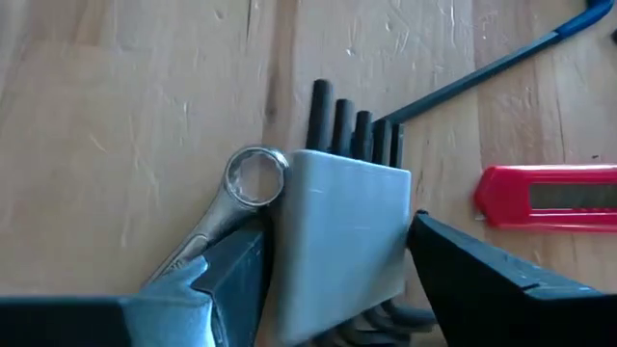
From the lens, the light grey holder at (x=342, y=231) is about 0.089 meters away.
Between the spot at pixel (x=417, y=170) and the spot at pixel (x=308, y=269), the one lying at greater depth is the spot at pixel (x=417, y=170).
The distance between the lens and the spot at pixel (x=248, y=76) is 0.110 meters.
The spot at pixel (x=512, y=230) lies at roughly 0.113 meters from the camera.
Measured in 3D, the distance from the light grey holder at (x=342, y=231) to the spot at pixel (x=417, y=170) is 0.041 meters.
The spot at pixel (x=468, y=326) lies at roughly 0.073 meters from the camera.
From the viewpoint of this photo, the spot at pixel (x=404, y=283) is 0.105 meters away.
